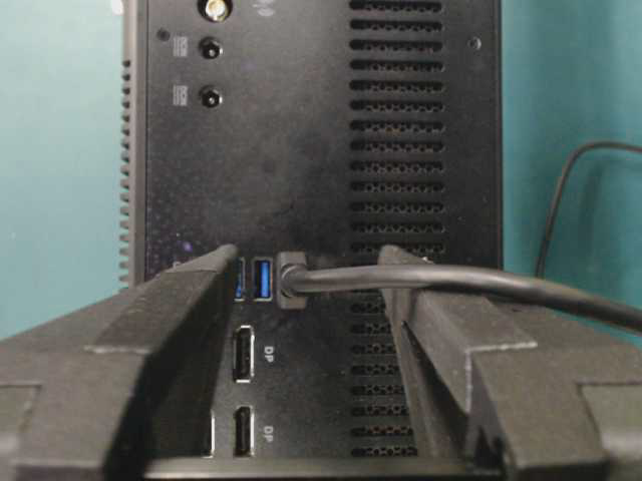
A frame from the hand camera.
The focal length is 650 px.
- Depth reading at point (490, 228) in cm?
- 20.5 cm
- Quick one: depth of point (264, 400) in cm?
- 19.9 cm
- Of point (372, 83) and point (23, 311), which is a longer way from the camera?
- point (23, 311)
